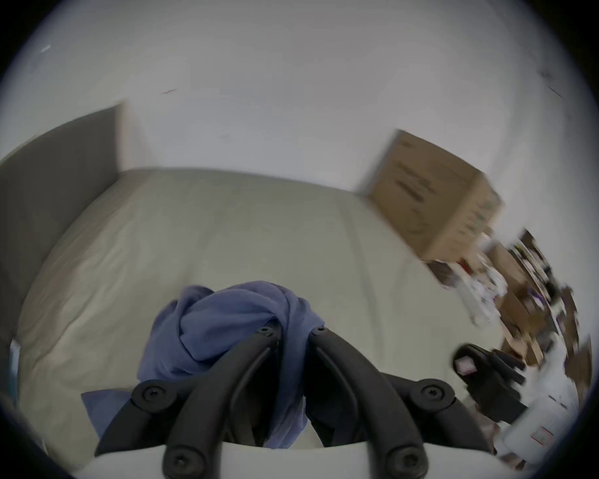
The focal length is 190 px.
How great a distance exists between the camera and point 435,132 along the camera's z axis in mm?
948

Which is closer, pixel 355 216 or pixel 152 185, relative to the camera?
pixel 152 185

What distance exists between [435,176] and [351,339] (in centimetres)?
80.8

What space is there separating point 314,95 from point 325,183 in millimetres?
510

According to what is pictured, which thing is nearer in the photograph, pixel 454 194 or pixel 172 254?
pixel 172 254

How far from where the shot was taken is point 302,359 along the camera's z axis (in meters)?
0.086

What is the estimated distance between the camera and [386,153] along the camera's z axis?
1021 millimetres

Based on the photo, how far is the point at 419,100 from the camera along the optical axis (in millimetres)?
781

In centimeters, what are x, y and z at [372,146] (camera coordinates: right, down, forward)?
(43.5, -55.2, 97.3)

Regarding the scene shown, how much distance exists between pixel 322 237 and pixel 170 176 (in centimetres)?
73.7

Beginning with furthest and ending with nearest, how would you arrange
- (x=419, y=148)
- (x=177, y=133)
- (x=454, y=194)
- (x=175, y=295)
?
(x=419, y=148)
(x=177, y=133)
(x=454, y=194)
(x=175, y=295)

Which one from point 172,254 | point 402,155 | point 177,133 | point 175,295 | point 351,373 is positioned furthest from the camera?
point 402,155

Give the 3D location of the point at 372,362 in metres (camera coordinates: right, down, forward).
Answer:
(0.167, 0.277, 0.345)

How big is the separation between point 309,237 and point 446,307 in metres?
0.609

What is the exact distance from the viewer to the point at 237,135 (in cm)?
78.5

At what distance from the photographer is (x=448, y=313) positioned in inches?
20.88

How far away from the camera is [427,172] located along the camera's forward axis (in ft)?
2.444

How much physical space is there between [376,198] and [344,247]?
63.0 centimetres

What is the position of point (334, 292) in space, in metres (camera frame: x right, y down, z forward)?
(0.092, 0.141, 0.479)

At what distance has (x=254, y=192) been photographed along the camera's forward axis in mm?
773

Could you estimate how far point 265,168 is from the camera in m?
0.933

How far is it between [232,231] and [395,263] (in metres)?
0.605

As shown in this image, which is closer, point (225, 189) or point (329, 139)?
point (225, 189)
